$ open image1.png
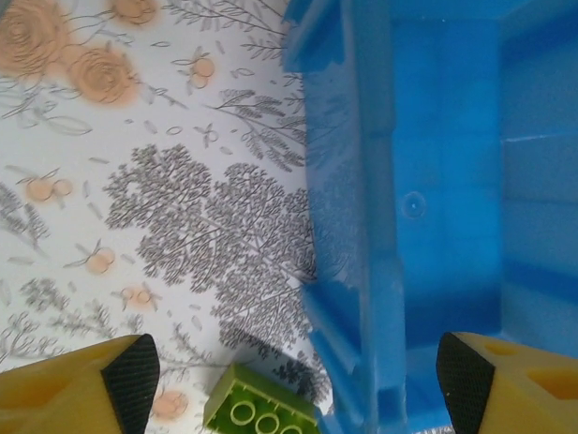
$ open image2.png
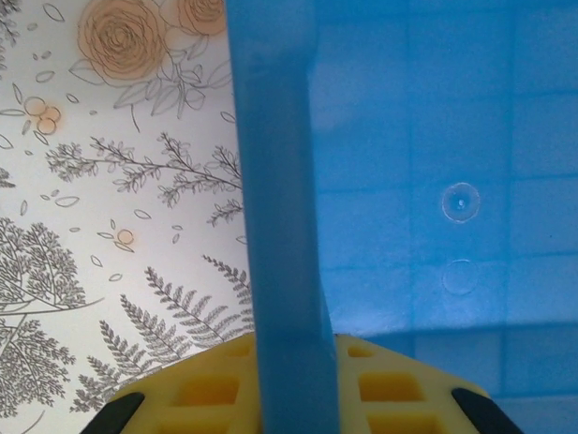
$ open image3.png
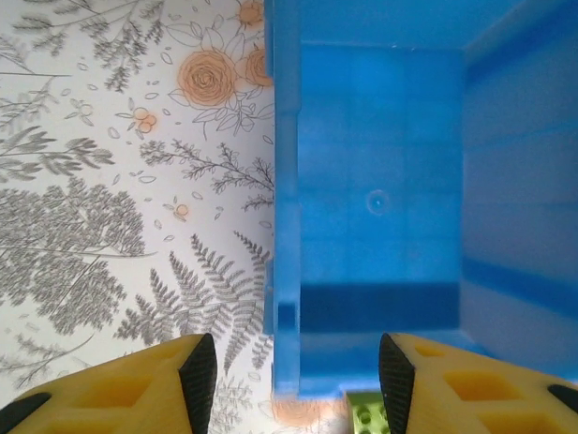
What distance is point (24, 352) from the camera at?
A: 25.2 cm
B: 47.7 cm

A

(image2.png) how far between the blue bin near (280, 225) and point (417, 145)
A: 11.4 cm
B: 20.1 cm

A

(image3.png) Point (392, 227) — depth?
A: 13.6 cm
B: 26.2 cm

B

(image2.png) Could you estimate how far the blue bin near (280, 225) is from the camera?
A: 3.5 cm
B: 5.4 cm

B

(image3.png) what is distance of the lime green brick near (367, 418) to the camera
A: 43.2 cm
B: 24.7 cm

B

